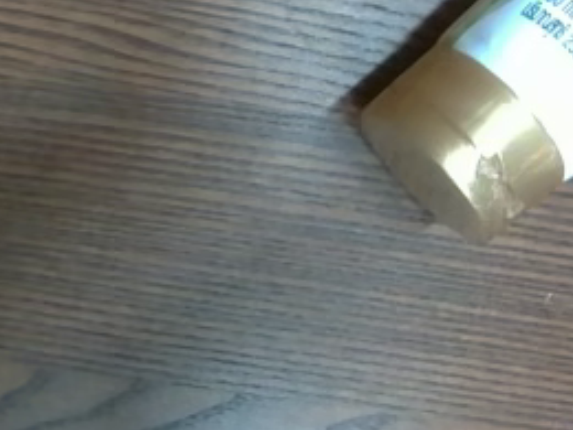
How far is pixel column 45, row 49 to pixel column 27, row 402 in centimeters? About 11.4 cm.
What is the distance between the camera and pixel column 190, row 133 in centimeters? The camera is 21.6 cm from pixel column 190, row 133.
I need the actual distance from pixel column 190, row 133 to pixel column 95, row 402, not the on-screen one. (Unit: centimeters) That's roughly 9.3 cm.
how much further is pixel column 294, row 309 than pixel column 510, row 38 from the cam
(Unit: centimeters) Roughly 5.2 cm farther from the camera.
